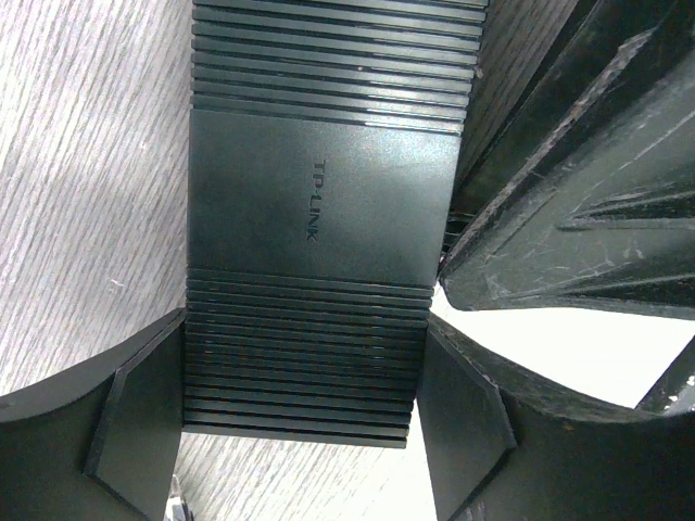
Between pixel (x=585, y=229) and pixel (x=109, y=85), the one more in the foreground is pixel (x=585, y=229).
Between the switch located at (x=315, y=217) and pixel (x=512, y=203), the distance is 4.5 cm.
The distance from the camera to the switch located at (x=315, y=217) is 11.6 cm.
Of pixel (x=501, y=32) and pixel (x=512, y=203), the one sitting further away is pixel (x=501, y=32).
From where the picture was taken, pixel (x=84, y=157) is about 12.8 cm away.
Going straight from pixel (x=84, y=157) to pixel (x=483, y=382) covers 11.9 cm.
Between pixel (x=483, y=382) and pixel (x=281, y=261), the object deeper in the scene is pixel (x=281, y=261).
